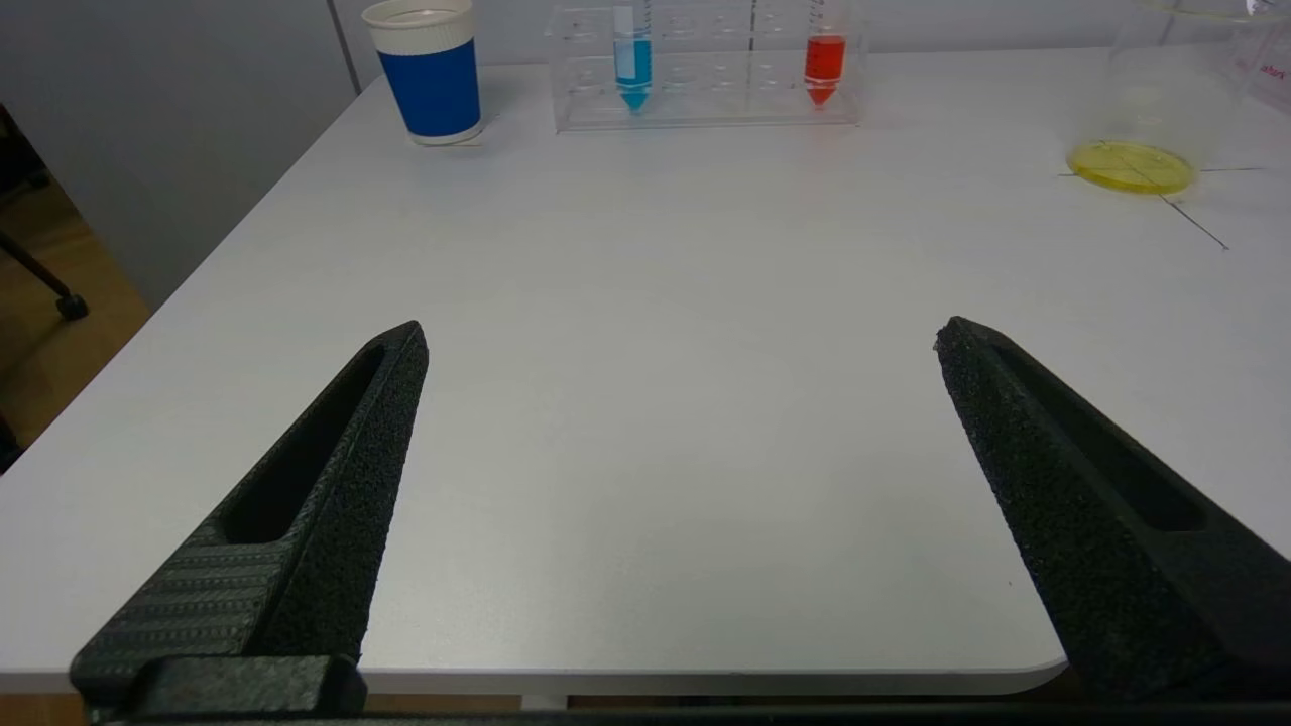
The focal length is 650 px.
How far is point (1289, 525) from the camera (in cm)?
23.5
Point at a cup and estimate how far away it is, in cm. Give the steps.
Position in the image: (428, 67)
Edge pixels: (385, 74), (476, 68)
Size in the image = √((476 − 385)² + (74 − 68)²) = 91 px
Real size ≈ 6.7 cm
Distance from the camera = focal length × real size / size in the image = 650 × 6.7 / 91 = 47.9 cm
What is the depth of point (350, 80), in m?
0.726
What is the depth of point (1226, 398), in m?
0.284
